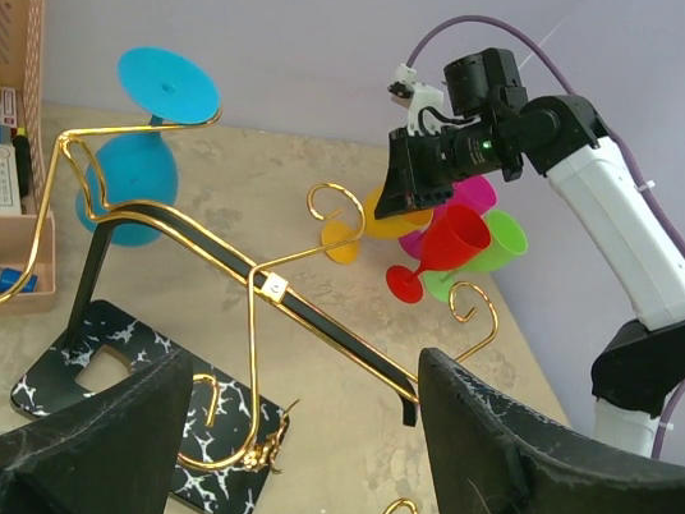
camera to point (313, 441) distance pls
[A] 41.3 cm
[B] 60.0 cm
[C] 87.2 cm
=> B
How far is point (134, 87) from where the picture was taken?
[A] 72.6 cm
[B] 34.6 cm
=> B
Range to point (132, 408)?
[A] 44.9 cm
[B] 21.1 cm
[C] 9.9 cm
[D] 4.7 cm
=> C
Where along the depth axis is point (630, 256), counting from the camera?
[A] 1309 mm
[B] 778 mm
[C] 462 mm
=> C
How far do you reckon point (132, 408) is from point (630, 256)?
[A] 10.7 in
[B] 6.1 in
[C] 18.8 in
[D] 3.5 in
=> C
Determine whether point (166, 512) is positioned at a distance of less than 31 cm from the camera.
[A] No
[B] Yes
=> A
